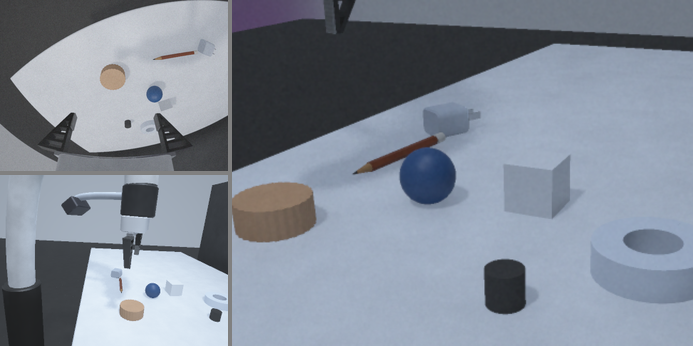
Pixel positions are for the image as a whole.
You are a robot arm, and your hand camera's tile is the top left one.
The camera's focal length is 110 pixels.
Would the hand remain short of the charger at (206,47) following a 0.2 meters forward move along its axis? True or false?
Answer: false
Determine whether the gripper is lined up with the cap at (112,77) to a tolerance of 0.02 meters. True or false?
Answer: true
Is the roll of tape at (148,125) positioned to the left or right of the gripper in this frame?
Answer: right
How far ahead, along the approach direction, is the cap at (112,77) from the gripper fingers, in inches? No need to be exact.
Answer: 4 inches
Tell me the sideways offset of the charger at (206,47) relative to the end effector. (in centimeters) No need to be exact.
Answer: right: 19 centimeters
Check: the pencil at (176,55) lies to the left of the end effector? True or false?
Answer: false
